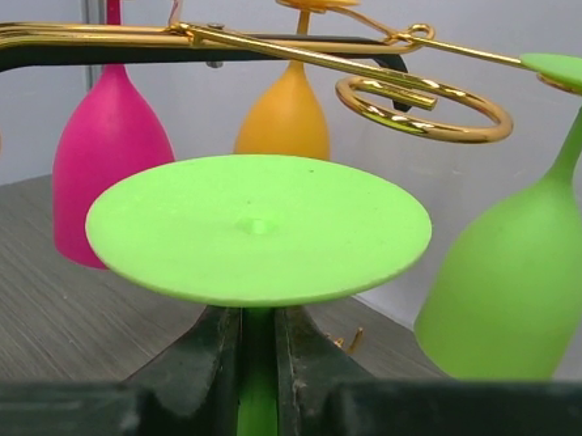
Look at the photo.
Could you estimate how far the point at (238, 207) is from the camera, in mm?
It's roughly 119 mm from the lens.
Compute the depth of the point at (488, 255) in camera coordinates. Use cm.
About 27.5 cm.
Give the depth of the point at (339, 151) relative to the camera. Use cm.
Somewhere near 54.5 cm.
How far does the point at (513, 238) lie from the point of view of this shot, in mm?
Roughly 271 mm from the viewpoint.
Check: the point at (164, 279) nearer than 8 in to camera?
Yes.
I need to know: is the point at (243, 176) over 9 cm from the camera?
Yes.
